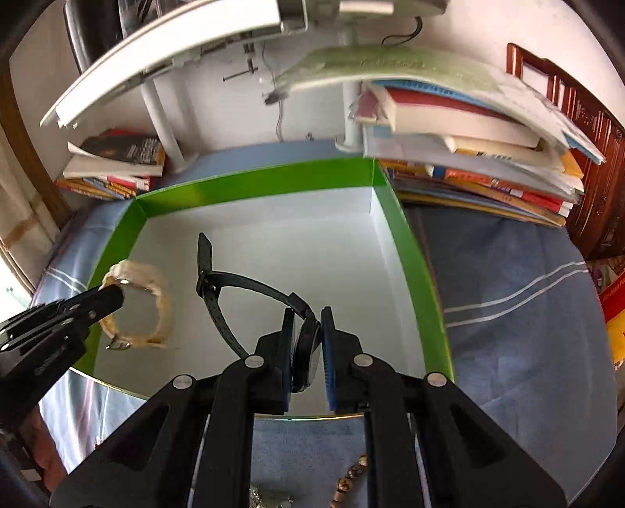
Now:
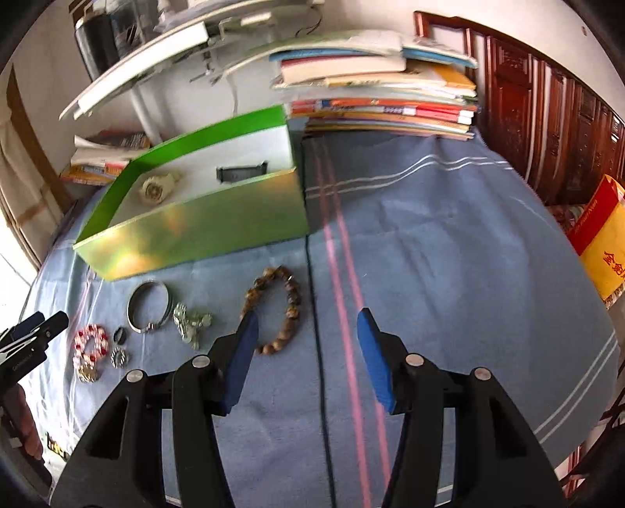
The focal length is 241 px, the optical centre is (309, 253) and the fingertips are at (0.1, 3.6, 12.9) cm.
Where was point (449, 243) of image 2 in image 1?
[539, 402]
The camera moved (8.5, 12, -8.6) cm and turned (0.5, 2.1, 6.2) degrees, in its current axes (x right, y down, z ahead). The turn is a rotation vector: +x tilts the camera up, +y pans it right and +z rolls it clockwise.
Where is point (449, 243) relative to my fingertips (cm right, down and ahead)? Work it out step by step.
In image 1: (539, 402)
Lens distortion: too large to triangulate
Depth ≈ 19.6 cm
Right of the camera ≈ 13.0 cm
Down from the camera ≈ -1.0 cm
Offset = (right, down, depth) − fingertips = (13.0, -1.0, 19.6) − (0.1, 3.6, 12.9) = (12.9, -4.6, 6.7) cm
Between the fingers? no
